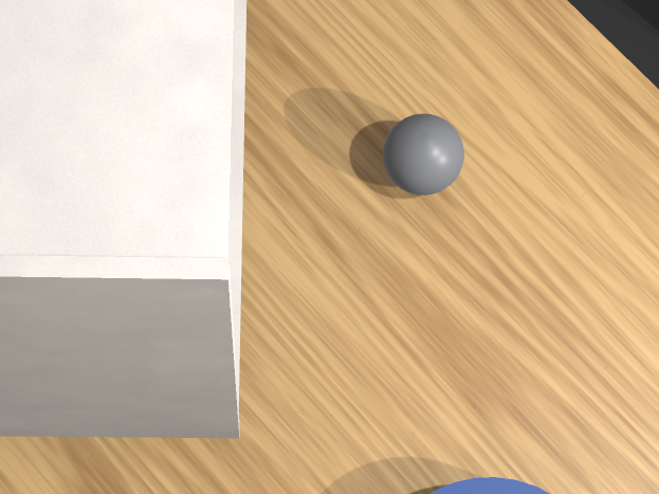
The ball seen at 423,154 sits 724 mm from the camera.
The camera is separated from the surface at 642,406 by 730 mm.
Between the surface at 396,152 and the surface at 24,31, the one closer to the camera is the surface at 24,31.
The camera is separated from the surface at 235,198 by 746 mm.
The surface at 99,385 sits 611 mm from the camera.
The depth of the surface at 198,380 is 601 mm.
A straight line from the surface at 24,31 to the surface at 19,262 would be 79 mm long.
